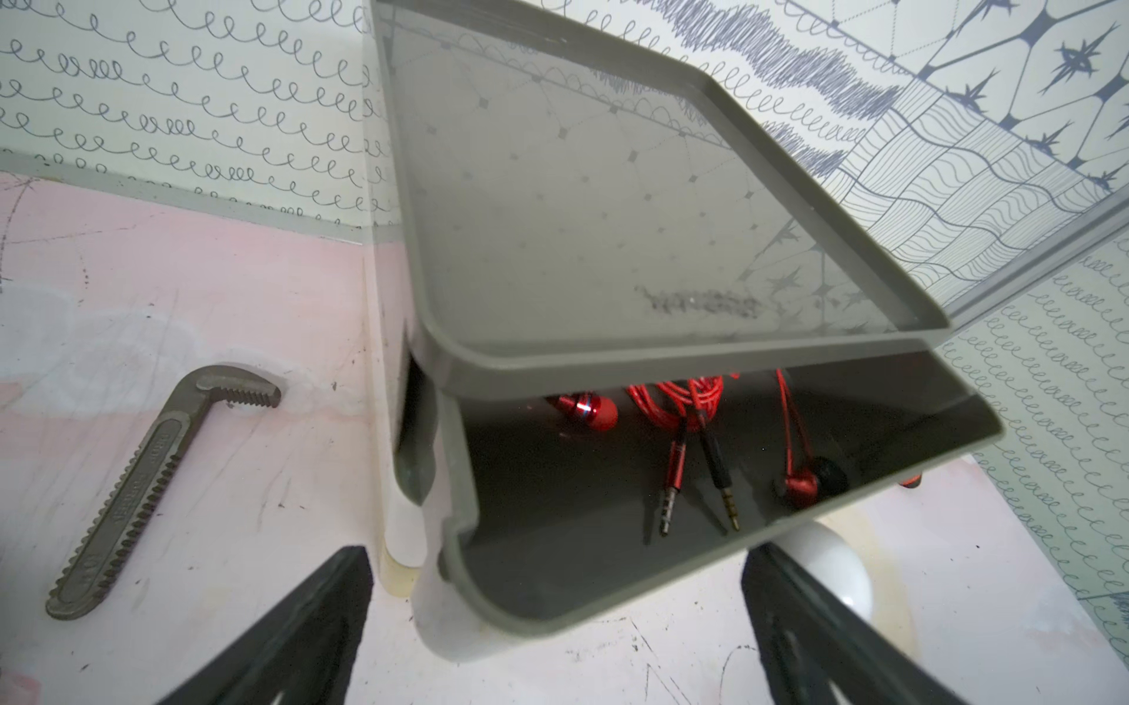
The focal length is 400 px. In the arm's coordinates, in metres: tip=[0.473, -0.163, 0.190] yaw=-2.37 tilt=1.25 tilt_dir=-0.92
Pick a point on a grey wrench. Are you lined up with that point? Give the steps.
Grey wrench: pixel (153, 476)
Where the gripper would land if lowered vertically: (452, 665)
Gap right in the picture ~ -0.168 m
Gap up in the picture ~ 0.066 m
Picture right, in the arm's axes = (cos(yaw), sin(yaw)) = (cos(-2.37), sin(-2.37)) = (-0.717, -0.697)
Picture up, in the arm's axes = (-sin(yaw), cos(yaw)) = (0.697, -0.717)
Move = gap right * picture right + gap up * picture up = -0.168 * (-0.717, -0.697) + 0.066 * (0.697, -0.717) = (0.166, 0.070) m
Goal = tip + move = (0.473, -0.163) + (0.166, 0.070) = (0.639, -0.093) m
Distance to move = sqrt(0.166**2 + 0.070**2) = 0.180 m
Lined up (within 0.02 m)? 0.180 >= 0.02, so no
